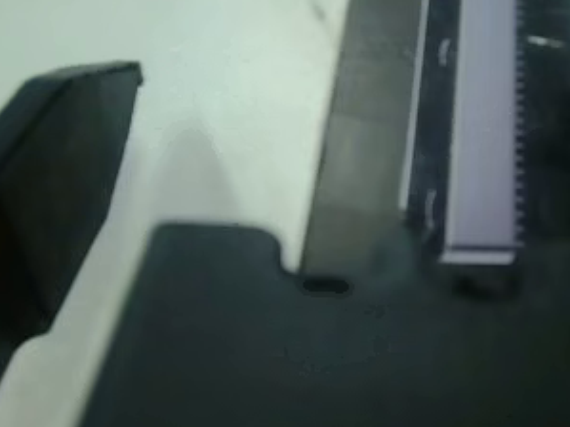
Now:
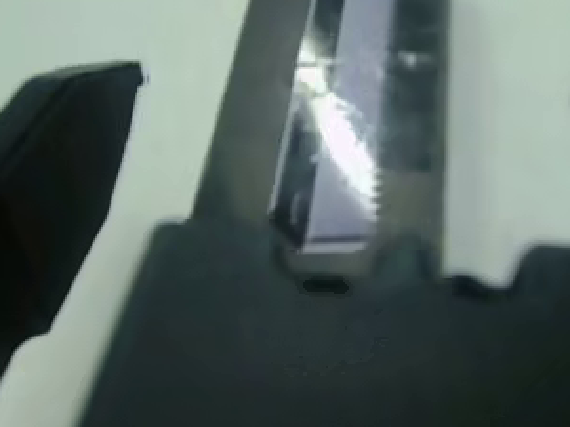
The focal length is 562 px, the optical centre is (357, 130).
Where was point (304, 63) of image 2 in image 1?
moved
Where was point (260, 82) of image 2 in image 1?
moved
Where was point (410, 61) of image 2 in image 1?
moved
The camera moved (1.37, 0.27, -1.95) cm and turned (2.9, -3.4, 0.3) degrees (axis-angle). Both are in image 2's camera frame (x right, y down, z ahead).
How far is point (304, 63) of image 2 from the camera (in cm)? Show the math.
In image 1: it moved, so can't triangulate
Depth ≈ 13.3 cm
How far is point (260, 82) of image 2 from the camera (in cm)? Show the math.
In image 1: it moved, so can't triangulate
Depth ≈ 13.0 cm
